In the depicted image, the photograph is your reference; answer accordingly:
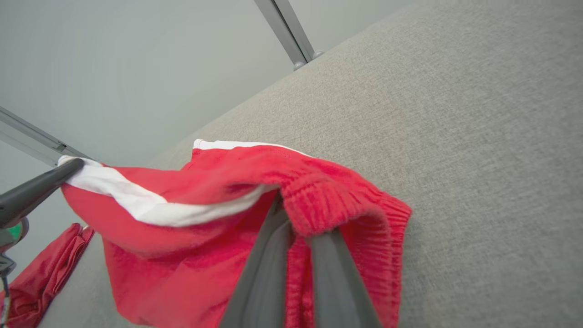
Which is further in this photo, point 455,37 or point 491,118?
point 455,37

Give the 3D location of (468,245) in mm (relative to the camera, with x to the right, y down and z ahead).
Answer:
(96, 44, 119)

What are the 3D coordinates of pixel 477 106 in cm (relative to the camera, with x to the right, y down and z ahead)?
(13.4, -4.1, 15.8)

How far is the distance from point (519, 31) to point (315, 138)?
19.3 cm

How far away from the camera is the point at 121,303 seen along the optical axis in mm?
195

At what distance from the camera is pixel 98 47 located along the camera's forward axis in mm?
643

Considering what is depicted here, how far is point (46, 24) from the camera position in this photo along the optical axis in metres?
0.587

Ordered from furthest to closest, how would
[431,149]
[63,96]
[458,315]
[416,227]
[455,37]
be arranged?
[63,96] > [455,37] > [431,149] > [416,227] > [458,315]

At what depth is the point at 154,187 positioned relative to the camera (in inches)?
7.29

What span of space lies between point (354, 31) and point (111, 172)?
660mm

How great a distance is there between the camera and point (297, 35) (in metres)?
0.641

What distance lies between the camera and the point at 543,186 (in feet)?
0.375

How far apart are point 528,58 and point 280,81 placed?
29.7 centimetres

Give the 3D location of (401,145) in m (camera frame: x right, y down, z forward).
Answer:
(0.085, -0.014, 0.172)

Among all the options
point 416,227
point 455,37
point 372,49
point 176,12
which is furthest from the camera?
point 176,12

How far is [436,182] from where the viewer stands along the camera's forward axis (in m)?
0.144

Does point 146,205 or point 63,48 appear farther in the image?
point 63,48

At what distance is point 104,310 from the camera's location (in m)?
0.262

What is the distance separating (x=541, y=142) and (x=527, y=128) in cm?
1.2

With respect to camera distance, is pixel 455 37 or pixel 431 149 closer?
pixel 431 149

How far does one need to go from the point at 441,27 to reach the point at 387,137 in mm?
154

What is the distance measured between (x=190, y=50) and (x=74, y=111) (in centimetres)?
53.6

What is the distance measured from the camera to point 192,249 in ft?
0.515
